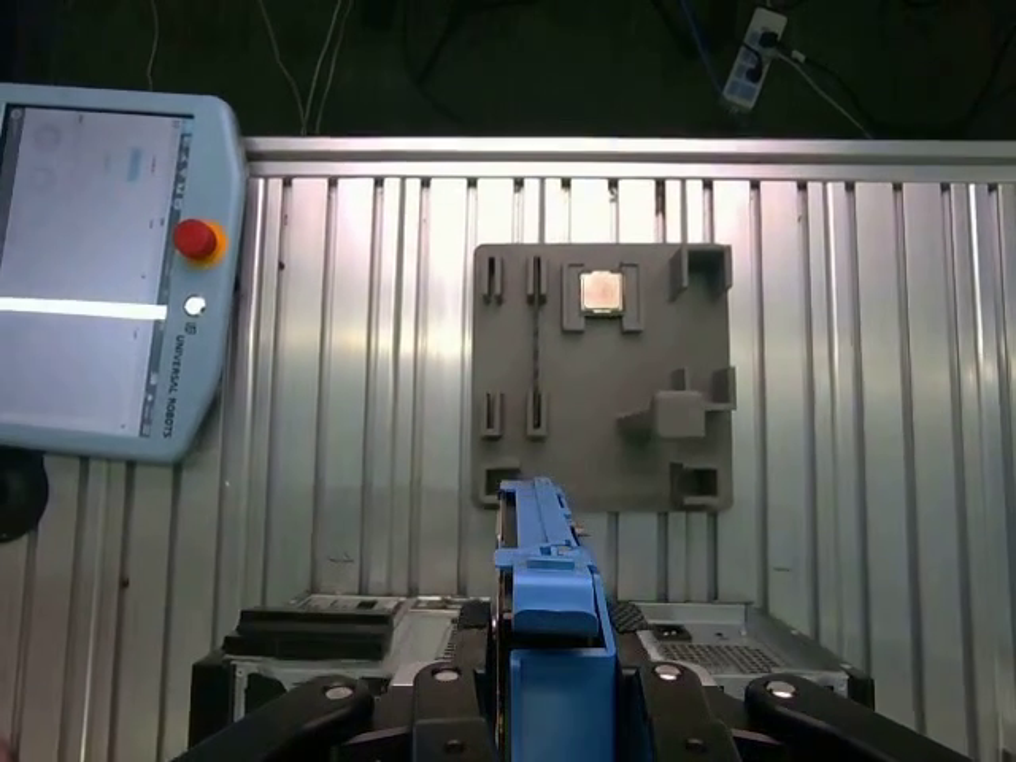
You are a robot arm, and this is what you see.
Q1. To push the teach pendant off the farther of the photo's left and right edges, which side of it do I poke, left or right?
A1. left

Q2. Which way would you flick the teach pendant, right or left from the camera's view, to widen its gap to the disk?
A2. left

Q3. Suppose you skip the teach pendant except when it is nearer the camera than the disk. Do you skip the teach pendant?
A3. yes

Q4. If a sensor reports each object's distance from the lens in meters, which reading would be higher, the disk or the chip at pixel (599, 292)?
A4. the chip

